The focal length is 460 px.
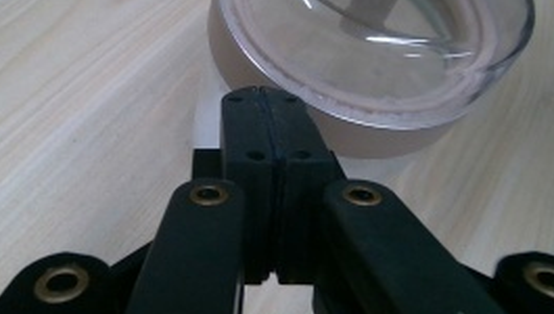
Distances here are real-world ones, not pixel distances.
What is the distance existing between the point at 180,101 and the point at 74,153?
5.2 centimetres

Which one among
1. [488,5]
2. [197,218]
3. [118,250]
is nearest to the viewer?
[197,218]

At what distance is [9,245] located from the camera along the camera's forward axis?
0.524 feet

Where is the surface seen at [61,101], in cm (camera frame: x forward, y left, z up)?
(19.0, 9.5, 2.4)

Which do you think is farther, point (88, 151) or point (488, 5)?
point (88, 151)

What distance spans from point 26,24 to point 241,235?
7.65 inches

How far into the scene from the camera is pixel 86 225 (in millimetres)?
170

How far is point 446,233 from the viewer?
0.206 m

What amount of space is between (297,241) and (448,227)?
0.465 feet

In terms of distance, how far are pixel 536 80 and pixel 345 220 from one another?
0.239m

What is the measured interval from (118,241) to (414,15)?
0.427 feet

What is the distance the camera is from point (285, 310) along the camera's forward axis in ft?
0.574

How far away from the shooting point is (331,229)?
7.2 cm

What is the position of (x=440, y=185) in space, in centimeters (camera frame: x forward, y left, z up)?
(21.6, -7.3, -1.2)

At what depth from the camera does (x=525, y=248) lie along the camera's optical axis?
212mm

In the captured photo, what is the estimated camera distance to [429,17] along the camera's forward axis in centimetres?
13.7

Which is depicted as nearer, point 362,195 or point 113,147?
point 362,195

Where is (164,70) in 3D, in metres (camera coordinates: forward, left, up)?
(0.210, 0.054, 0.041)

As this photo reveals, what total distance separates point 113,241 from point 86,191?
2.4 centimetres

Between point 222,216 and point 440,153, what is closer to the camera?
point 222,216

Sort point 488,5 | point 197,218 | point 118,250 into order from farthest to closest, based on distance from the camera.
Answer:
point 118,250 > point 488,5 > point 197,218

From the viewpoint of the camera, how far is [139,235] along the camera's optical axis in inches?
6.83

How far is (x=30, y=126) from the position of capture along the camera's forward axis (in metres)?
0.181
